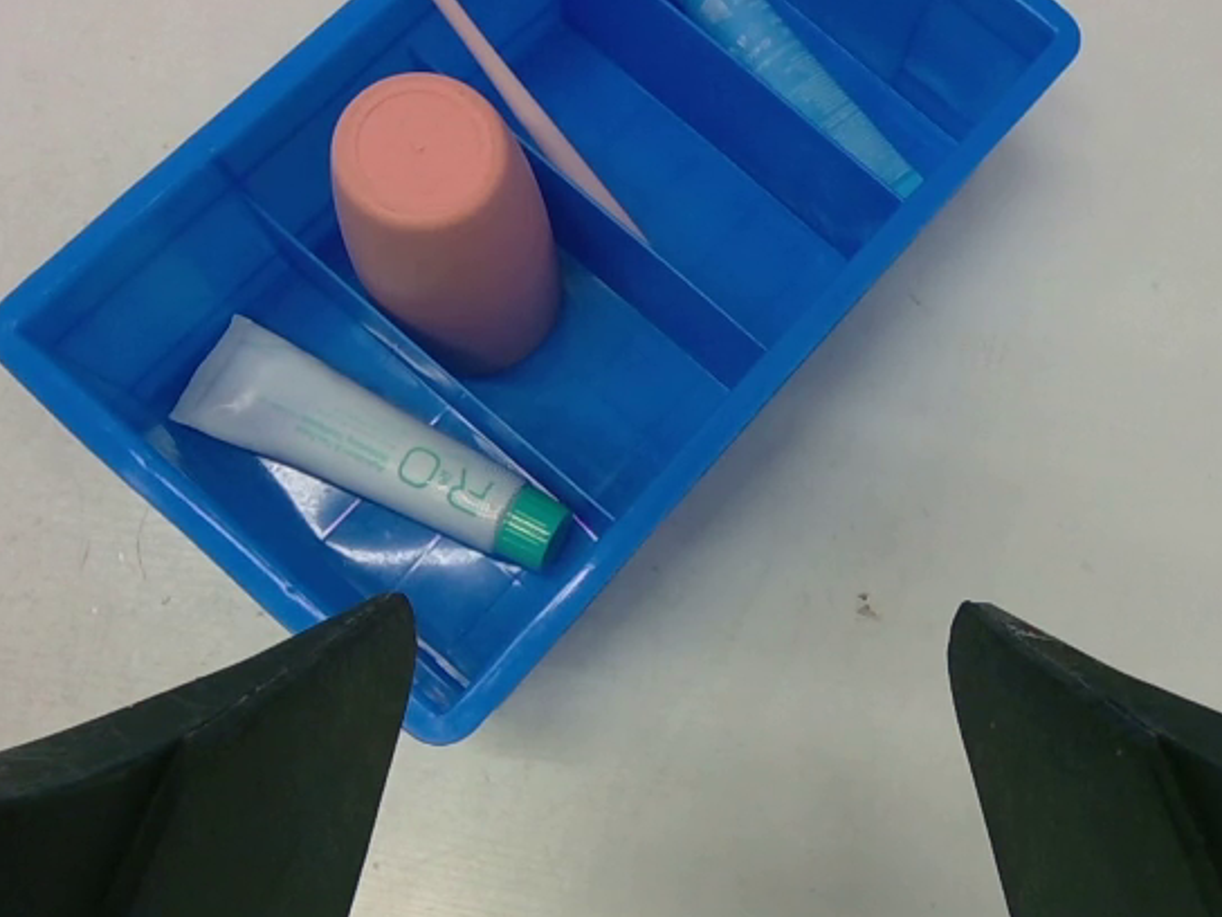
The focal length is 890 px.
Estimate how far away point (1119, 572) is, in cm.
38.3
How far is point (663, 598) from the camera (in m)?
0.360
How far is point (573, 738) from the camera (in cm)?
34.8
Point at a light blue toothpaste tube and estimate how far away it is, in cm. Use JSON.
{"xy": [728, 5], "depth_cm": 37.4}
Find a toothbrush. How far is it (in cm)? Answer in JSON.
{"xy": [524, 106], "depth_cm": 32.3}
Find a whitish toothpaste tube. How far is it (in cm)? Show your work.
Location: (268, 398)
Edges: (201, 365), (561, 545)
Span in the image = √((561 - 201)² + (545 - 365)²) = 402 px
True span ≈ 16.0 cm
Depth = focal length · true span / span in the image = 890 · 16.0 / 402 = 35.4 cm
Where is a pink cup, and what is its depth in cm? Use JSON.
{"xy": [434, 185], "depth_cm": 26.5}
